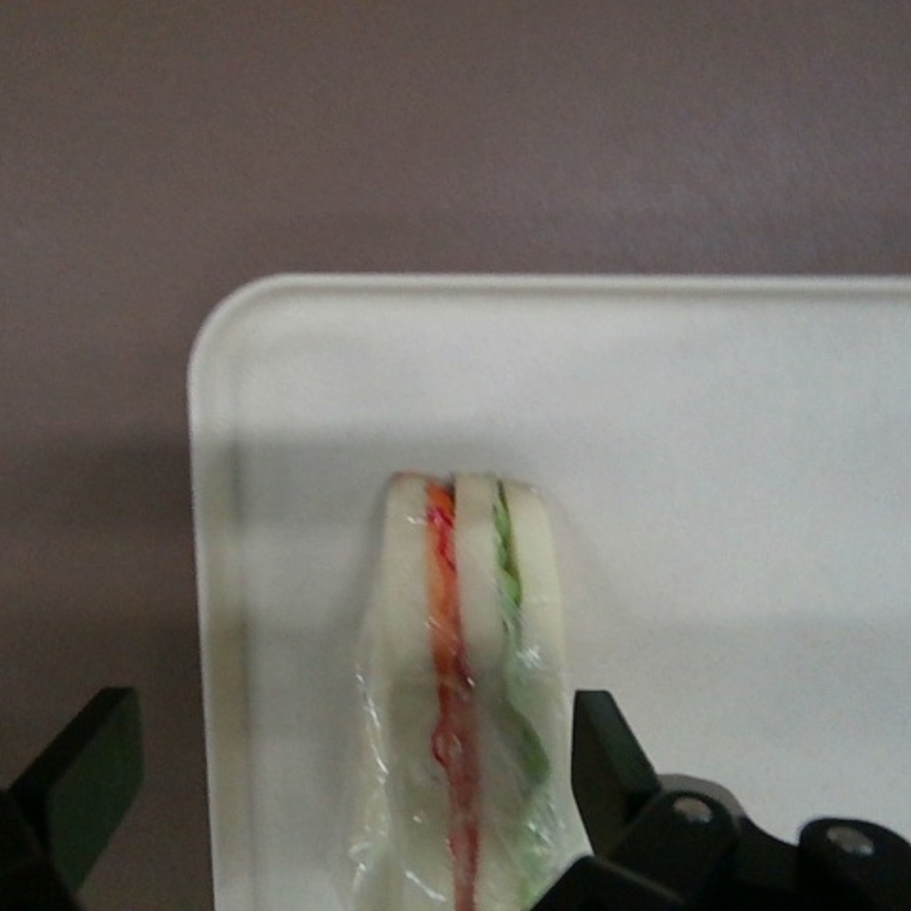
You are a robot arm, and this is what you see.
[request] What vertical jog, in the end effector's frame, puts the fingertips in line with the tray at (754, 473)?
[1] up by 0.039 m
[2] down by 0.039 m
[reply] [1] up by 0.039 m
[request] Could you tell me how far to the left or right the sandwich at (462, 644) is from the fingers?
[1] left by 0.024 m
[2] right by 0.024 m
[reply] [2] right by 0.024 m
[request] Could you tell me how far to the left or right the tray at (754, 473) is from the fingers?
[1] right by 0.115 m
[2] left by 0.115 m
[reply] [1] right by 0.115 m
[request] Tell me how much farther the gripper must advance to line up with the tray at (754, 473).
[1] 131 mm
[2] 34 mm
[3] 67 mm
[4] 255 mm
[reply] [3] 67 mm
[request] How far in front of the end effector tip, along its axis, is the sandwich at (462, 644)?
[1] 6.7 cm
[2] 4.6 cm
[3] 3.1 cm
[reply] [3] 3.1 cm
